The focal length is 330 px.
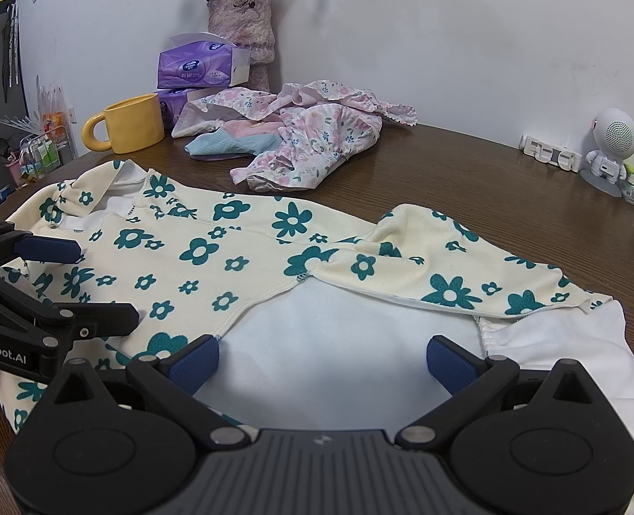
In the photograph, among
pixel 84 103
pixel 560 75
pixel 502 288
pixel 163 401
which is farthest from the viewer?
pixel 84 103

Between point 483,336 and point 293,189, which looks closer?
point 483,336

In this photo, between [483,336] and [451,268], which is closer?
[483,336]

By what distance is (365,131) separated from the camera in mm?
347

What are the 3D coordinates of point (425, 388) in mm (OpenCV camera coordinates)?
(50, 60, 136)

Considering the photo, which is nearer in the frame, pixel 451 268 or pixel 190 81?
pixel 451 268

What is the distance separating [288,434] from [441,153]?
0.414 metres

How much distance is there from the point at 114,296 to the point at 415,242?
19.9 cm

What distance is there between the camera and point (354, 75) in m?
0.544

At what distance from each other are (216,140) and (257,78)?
294 mm

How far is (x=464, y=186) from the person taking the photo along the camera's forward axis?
31.5 cm

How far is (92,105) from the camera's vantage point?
105.2 centimetres

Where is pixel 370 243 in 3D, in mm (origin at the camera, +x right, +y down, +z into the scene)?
(33, -9, 202)

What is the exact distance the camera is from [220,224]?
9.52 inches

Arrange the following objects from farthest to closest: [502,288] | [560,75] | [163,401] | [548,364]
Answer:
[560,75]
[502,288]
[548,364]
[163,401]

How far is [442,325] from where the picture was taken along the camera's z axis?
165 millimetres

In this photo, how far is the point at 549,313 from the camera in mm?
144

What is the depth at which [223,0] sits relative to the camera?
440 millimetres

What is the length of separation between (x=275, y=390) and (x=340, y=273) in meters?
0.080

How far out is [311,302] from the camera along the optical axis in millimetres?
180

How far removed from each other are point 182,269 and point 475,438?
0.195 meters

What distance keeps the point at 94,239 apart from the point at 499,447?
0.298 metres

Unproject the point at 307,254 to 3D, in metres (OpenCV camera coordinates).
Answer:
(-0.006, -0.002, 0.205)
